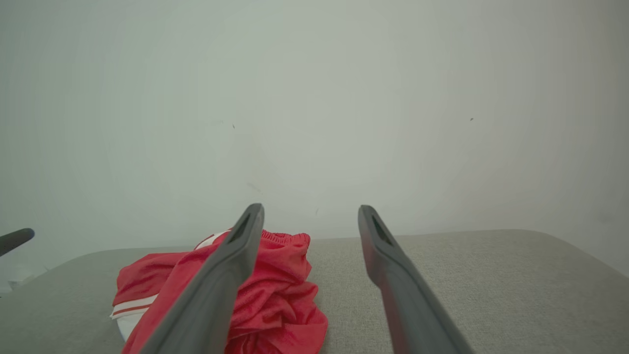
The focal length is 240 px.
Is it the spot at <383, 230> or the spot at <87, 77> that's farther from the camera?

The spot at <87, 77>

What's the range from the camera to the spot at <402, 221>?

59.8 cm

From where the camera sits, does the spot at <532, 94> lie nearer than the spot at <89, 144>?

Yes

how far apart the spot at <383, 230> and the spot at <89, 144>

86.4 cm

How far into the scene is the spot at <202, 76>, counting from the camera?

56.6 cm

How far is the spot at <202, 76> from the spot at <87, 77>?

32.1 cm

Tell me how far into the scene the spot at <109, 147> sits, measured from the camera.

65.0 cm

